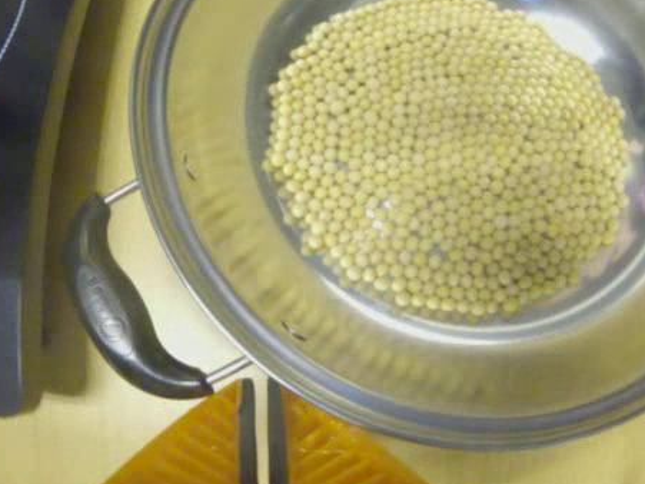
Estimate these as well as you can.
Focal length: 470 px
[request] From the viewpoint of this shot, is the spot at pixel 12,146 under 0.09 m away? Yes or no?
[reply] no
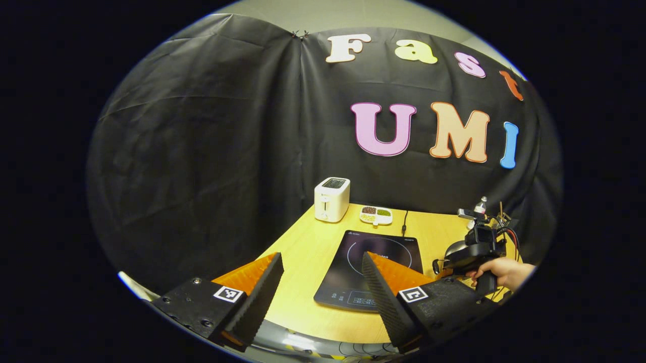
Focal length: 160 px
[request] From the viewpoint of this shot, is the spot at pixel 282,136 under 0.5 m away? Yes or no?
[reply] no
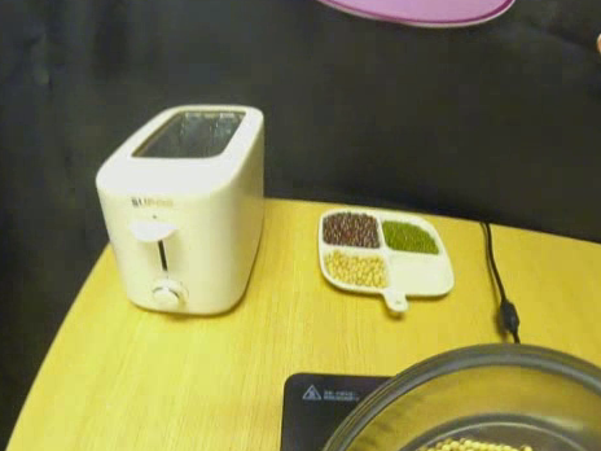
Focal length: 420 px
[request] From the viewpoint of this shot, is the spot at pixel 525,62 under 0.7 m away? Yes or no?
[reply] yes
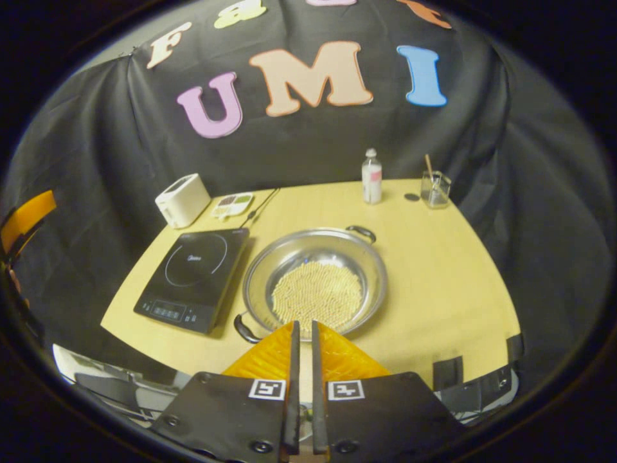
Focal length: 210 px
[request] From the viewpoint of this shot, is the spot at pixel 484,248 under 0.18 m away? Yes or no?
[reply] no
